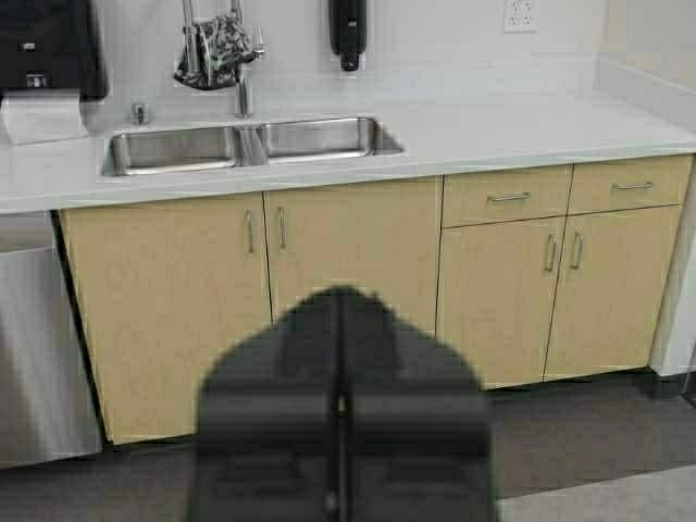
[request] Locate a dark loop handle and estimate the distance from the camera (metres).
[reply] Not found.
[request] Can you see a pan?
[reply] No.
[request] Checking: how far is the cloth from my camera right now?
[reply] ~1.83 meters.
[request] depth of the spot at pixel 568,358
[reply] ~2.03 meters.
